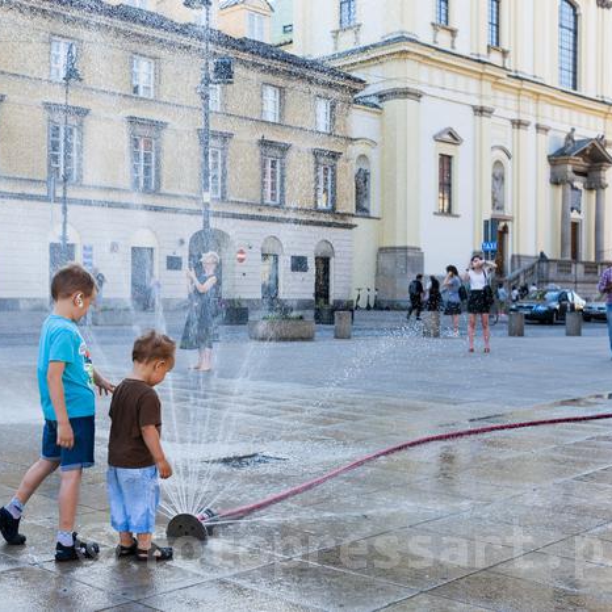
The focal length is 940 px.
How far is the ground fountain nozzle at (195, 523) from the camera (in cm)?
480.1
